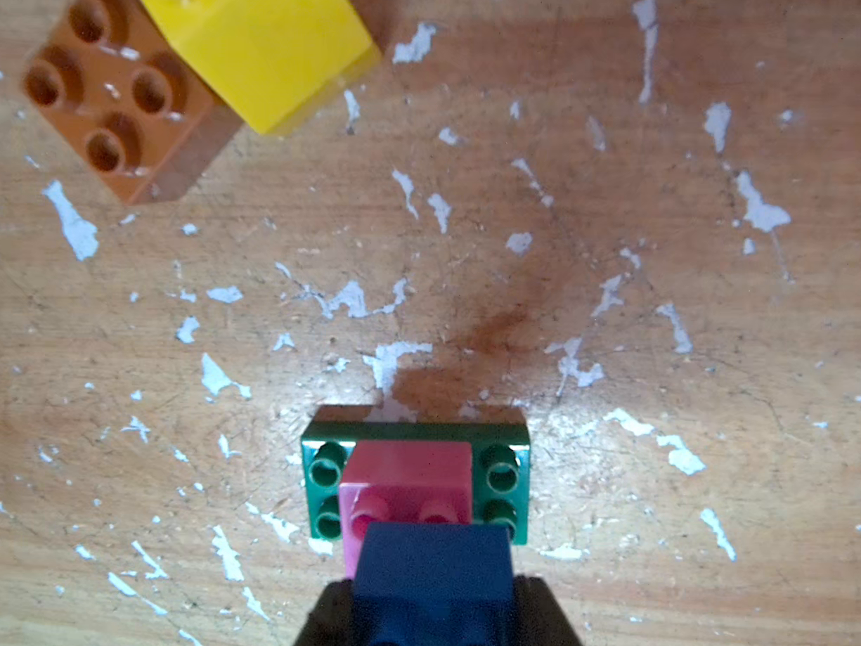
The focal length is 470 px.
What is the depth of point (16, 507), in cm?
16.0
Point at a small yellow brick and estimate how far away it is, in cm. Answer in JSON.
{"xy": [246, 2], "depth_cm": 8.8}
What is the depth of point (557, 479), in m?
0.14
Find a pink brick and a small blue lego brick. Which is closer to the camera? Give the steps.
Pink brick: at (405, 479), depth: about 11.3 cm
Small blue lego brick: at (433, 594), depth: about 8.3 cm
Compare the depths: 8.3 < 11.3
Closer to the camera: small blue lego brick
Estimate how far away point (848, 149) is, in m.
0.11
